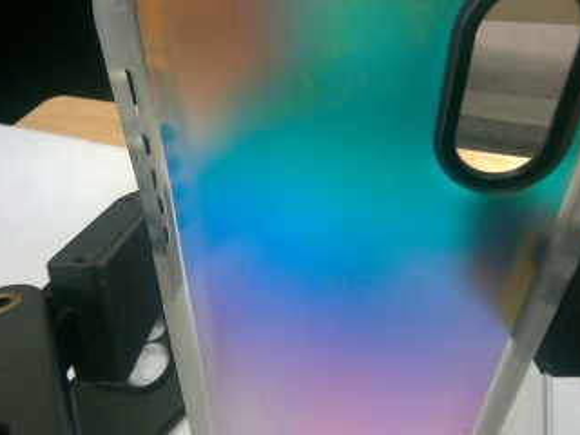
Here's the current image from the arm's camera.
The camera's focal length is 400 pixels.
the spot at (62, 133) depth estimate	534 mm
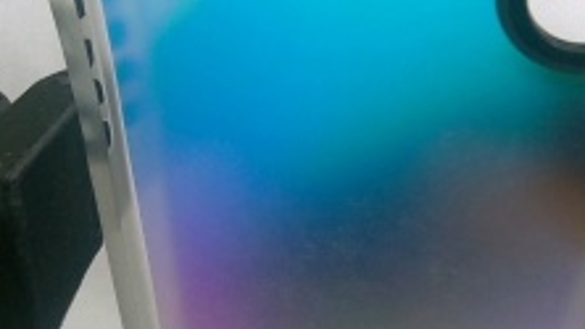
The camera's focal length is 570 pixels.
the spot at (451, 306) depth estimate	85 mm
